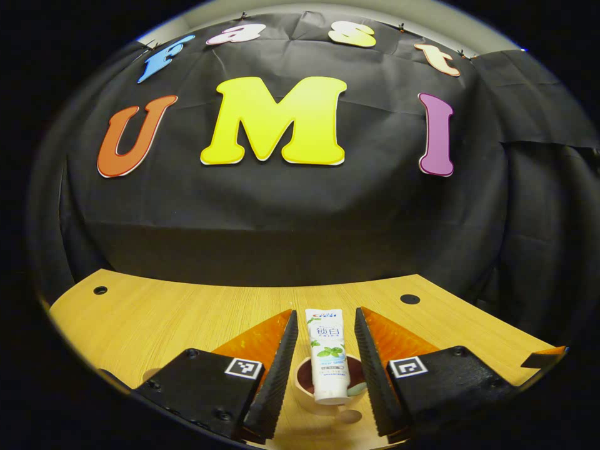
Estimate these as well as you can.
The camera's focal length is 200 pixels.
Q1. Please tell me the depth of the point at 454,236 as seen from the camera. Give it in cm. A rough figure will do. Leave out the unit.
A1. 47

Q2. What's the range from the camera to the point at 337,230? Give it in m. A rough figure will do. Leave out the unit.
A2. 0.46

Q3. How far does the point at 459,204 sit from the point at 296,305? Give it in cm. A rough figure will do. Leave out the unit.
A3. 56

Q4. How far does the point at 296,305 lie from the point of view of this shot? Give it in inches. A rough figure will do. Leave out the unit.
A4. 16

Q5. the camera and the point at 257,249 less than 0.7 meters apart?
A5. yes

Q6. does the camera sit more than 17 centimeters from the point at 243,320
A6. yes

